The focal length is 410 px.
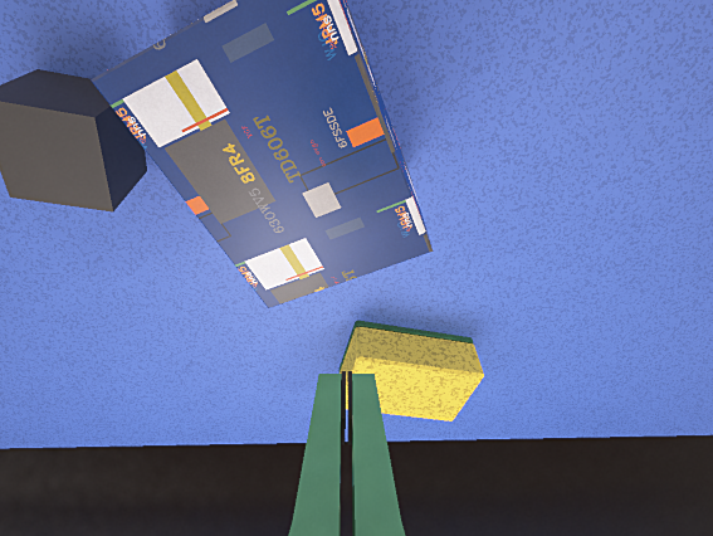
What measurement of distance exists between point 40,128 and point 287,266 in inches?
4.80

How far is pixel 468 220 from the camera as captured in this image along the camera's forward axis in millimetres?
270

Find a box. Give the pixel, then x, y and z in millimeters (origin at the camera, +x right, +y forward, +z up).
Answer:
(277, 137), at (-28, 147, 46)

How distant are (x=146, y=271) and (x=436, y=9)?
0.240m

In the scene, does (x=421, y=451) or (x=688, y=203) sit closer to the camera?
(x=688, y=203)

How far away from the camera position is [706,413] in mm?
422

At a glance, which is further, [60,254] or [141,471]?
[141,471]

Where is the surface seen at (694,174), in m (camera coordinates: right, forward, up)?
(0.206, 0.255, 0.057)

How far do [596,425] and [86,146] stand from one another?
497 mm

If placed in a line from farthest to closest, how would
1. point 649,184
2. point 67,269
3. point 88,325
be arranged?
point 88,325 → point 67,269 → point 649,184

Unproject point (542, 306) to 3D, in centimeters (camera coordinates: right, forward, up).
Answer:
(14.4, 32.1, -3.0)

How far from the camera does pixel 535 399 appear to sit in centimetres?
39.8

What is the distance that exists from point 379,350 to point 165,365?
188 millimetres

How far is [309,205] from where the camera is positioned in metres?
0.165

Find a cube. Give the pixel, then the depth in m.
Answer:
(60, 141), 0.182 m

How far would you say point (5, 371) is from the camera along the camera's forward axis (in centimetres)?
34.8

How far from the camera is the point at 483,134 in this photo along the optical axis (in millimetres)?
235

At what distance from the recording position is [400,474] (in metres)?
0.581

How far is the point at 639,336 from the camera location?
13.62 inches

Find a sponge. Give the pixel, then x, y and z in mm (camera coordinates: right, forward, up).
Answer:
(414, 369), at (42, 301, -74)
